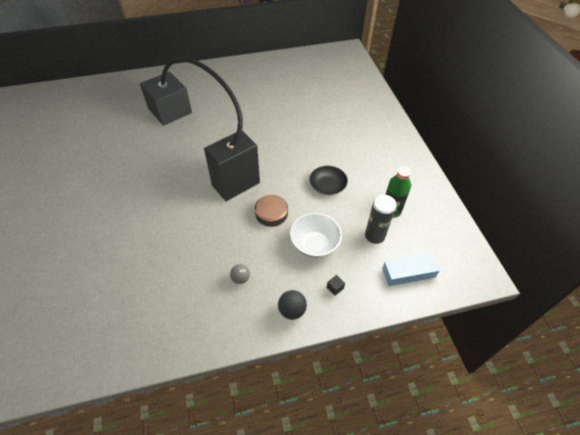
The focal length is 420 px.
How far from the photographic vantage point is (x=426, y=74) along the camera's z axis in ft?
4.74

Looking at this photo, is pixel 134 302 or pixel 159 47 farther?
pixel 159 47

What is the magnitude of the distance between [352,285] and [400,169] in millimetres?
294

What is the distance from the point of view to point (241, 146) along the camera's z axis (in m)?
1.03

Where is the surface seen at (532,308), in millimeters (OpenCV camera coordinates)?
(665, 250, 1149)

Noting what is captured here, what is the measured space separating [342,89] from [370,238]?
24.14 inches

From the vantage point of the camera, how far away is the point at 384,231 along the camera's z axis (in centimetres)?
99.6

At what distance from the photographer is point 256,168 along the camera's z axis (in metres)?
1.10

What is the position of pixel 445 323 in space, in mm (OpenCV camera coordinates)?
(619, 424, 1667)

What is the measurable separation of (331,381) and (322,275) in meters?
0.73

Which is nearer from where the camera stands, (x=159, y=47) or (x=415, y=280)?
(x=415, y=280)

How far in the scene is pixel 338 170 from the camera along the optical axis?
116.0 cm

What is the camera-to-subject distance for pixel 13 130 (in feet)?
4.17

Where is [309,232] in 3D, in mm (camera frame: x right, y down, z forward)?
(49, 38, 1052)

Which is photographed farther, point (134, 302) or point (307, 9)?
point (307, 9)

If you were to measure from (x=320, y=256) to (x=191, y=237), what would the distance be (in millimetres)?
328

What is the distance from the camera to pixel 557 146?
958mm

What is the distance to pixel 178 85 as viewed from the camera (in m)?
1.25

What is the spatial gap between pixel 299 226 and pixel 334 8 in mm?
879

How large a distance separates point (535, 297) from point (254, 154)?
0.84 metres

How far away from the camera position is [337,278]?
95.0 centimetres
